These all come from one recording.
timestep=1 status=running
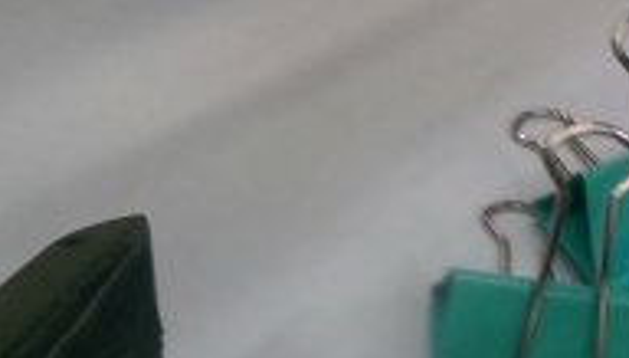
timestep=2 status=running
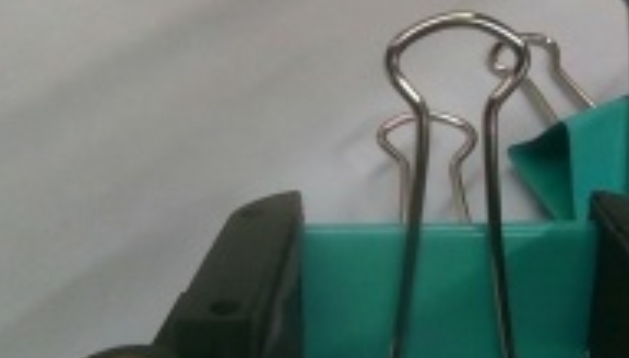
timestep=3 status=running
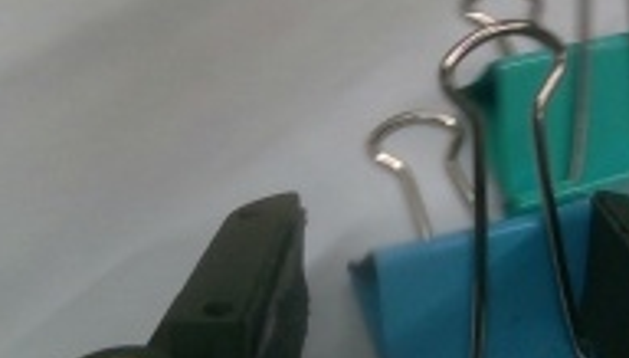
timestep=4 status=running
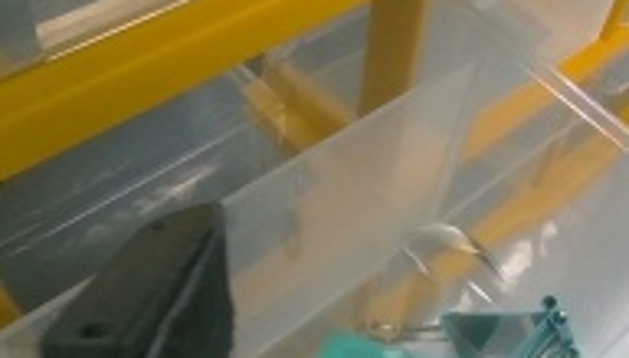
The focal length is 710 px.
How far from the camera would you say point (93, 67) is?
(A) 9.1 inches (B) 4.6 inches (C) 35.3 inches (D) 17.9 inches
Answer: B
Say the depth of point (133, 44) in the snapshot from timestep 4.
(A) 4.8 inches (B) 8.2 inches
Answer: A
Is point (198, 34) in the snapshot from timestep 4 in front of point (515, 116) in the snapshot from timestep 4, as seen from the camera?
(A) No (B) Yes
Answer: B
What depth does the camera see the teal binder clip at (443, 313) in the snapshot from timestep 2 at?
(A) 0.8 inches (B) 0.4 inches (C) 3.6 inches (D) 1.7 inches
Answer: C
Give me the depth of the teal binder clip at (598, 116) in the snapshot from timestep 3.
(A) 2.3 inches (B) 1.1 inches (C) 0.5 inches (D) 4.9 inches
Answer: D
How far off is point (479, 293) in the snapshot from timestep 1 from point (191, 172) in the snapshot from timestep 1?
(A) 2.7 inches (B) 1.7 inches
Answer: A
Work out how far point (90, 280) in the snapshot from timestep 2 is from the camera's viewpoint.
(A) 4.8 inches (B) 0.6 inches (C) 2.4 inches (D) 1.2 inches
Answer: A
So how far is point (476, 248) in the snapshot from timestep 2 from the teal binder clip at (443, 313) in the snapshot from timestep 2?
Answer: 0.4 inches
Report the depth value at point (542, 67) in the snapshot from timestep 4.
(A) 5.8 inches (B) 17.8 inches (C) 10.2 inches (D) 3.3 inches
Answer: A
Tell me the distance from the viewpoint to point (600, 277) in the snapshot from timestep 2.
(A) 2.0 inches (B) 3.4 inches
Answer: B
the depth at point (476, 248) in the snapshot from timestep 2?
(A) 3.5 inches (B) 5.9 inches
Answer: A
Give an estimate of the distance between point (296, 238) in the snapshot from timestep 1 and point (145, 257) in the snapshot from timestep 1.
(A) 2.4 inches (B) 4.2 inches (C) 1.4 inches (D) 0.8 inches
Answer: A
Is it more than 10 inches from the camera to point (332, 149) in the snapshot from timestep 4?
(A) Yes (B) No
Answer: B
